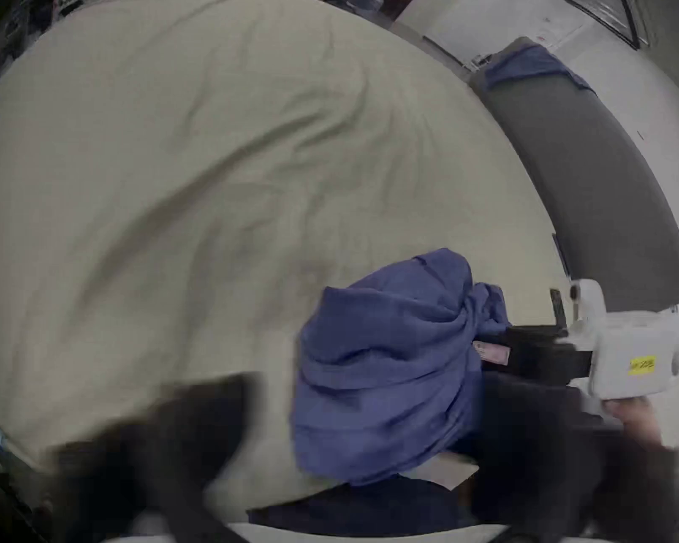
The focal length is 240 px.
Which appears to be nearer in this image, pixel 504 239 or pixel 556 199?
pixel 504 239

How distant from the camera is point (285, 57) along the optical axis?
0.969ft

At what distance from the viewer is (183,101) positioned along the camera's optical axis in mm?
192

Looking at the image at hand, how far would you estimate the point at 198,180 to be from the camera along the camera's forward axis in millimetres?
177

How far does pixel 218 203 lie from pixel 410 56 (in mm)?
958

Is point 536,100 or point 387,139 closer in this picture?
point 387,139

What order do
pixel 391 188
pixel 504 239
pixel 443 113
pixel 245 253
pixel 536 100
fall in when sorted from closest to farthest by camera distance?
pixel 245 253 < pixel 391 188 < pixel 504 239 < pixel 443 113 < pixel 536 100

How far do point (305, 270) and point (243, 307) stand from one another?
0.06m

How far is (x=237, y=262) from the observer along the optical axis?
0.17 meters

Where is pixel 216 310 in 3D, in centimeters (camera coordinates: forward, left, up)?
(15.4, 8.6, -2.8)

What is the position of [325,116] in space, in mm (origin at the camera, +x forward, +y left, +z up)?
(278, 23, 206)

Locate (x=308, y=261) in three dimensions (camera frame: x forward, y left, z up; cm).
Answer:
(19.7, 2.5, 0.8)

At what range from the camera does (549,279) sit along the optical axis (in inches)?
18.39

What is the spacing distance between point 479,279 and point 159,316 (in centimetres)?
36.0

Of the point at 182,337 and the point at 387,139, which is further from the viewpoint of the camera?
the point at 387,139

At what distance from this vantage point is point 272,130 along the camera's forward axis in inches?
9.12

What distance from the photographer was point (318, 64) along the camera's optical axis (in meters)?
0.33

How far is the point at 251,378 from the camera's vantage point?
151 mm

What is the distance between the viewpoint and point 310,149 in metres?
0.24

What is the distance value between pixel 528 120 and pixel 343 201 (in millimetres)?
1120

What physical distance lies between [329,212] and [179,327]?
16.2 cm

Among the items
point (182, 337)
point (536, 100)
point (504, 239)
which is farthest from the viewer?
point (536, 100)

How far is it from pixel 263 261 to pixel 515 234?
518 mm
